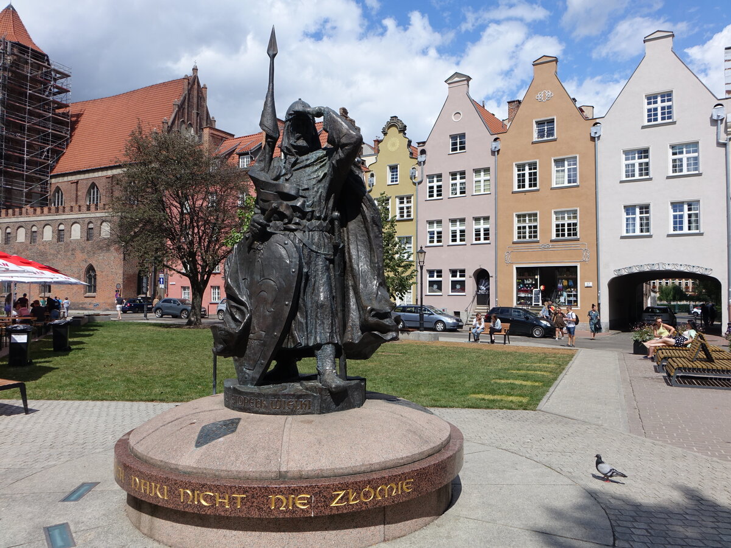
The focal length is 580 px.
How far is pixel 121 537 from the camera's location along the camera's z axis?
4.18m

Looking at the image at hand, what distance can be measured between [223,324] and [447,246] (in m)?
34.6

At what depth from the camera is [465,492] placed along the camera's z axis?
203 inches

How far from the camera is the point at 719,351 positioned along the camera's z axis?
46.8 feet

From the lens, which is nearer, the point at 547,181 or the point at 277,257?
the point at 277,257

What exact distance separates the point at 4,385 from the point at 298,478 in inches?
276

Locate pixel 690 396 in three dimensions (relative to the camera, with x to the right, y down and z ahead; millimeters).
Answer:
(6441, 2433, 11398)

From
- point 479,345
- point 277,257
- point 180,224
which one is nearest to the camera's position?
point 277,257

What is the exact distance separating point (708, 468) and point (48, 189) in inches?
2739

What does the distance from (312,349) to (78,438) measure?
13.9 ft

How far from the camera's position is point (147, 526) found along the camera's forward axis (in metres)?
4.24

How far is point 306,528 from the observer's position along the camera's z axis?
3.92m

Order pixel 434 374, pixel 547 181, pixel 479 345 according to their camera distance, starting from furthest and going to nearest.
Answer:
pixel 547 181 → pixel 479 345 → pixel 434 374

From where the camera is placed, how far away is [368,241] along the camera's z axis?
5699mm

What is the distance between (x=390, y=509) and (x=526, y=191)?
112 feet

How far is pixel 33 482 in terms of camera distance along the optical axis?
5438mm

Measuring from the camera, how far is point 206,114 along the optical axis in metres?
62.6

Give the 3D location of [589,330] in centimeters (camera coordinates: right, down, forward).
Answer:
(1260, 321, 3238)

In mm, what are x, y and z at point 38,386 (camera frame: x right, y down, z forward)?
(-6645, 2285, 11695)

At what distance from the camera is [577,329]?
107ft

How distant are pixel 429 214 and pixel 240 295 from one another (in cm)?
3569

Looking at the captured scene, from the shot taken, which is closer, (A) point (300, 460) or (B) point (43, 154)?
(A) point (300, 460)

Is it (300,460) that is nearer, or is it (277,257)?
(300,460)
